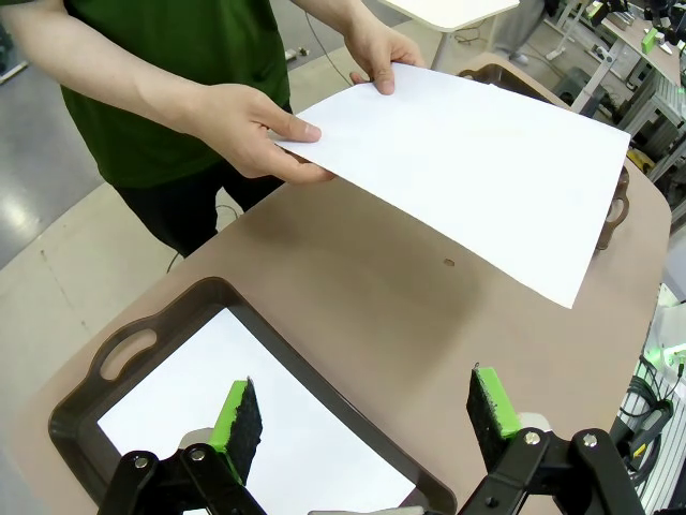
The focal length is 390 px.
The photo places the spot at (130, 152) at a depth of 51 cm.
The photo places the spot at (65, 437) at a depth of 33 cm.
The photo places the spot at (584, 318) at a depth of 51 cm.
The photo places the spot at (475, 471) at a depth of 40 cm.
